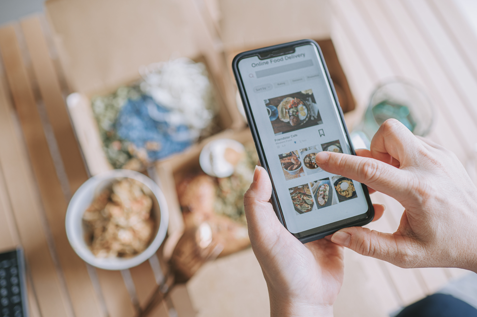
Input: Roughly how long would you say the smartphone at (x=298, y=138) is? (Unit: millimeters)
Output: 158 millimeters.
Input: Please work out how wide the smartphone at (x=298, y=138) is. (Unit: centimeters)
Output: 7.3 centimeters.
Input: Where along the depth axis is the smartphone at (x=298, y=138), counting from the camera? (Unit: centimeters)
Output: 24.2 centimeters.
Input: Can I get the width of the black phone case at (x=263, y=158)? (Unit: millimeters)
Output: 73 millimeters.
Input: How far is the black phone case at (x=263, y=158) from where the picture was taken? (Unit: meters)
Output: 0.237 meters.
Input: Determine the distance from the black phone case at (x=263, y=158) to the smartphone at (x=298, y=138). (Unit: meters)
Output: 0.033 meters.
